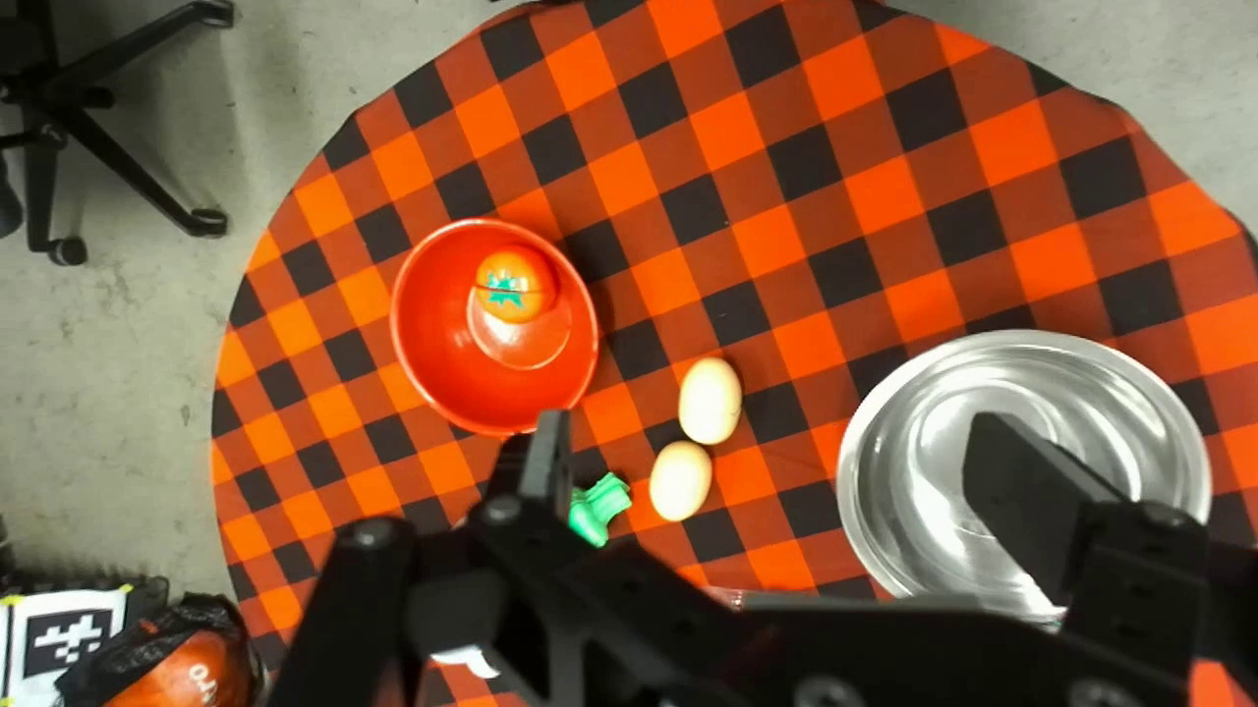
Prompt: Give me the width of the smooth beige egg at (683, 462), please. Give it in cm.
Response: 4.4 cm

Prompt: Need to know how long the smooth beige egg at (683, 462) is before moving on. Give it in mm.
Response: 63 mm

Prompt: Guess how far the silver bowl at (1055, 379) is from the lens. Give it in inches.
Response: 17.2 in

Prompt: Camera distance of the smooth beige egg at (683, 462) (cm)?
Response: 53.4 cm

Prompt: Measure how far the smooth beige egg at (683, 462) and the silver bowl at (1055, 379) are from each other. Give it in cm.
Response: 24.7 cm

